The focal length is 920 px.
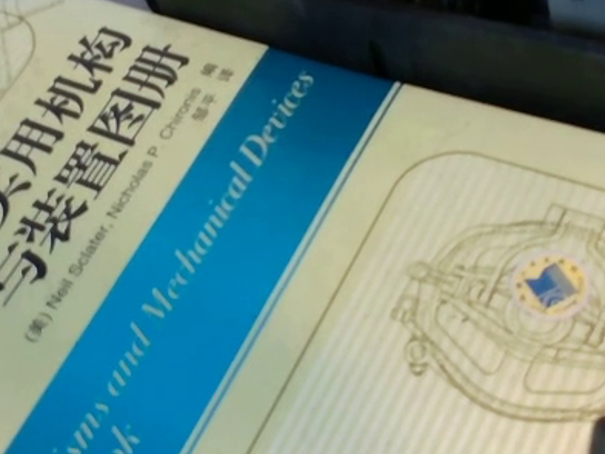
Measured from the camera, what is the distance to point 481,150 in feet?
0.829

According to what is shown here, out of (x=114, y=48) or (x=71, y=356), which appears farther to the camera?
(x=114, y=48)

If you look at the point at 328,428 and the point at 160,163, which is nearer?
the point at 328,428

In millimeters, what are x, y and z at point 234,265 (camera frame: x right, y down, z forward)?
(-18, 10, 248)

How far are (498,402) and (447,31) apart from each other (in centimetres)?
9.8

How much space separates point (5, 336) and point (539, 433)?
5.57 inches

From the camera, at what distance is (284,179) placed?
26.0 centimetres

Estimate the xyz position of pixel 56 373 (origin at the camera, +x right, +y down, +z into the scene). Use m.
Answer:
(-0.065, 0.039, 0.243)

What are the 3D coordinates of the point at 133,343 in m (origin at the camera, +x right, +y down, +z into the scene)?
(-0.045, 0.031, 0.243)

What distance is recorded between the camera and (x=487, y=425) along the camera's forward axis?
0.701 feet

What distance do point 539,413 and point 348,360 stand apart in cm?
4.6

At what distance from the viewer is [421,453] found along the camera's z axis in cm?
21.3

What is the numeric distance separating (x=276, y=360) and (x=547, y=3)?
140 millimetres

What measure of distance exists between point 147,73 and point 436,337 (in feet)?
0.416

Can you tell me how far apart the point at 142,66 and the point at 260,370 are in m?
0.112

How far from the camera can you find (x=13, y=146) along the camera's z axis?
0.286 meters

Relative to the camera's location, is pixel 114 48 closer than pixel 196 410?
No

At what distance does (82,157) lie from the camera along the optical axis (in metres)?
0.278

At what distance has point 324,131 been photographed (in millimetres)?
265

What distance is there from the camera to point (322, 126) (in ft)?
0.874

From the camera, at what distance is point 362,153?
259 millimetres
